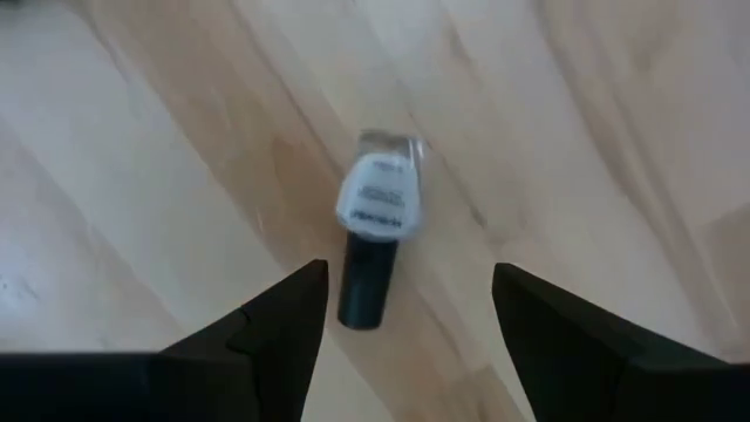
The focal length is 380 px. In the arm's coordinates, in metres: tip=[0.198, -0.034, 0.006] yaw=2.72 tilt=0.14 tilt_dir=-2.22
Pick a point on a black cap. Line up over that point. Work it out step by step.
Black cap: at (370, 256)
Spot straight below the gripper: (401, 248)
Gap right in the image: about -0.011 m
Gap up in the image: about 0.004 m
Image right, in the arm's axes = (cos(yaw), sin(yaw)) = (cos(2.72), sin(2.72)) = (-0.912, 0.409)
Image up, in the arm's axes = (-sin(yaw), cos(yaw)) = (-0.409, -0.912)
Move = gap right * image right + gap up * image up = -0.011 * (-0.912, 0.409) + 0.004 * (-0.409, -0.912) = (0.008, -0.008) m
Target = tip + move = (0.198, -0.034) + (0.008, -0.008) = (0.206, -0.042) m
Length of the move = sqrt(0.008^2 + (-0.008)^2) = 0.011 m
Lined up to begin with (within 0.02 m)? 0.011 < 0.02, so yes
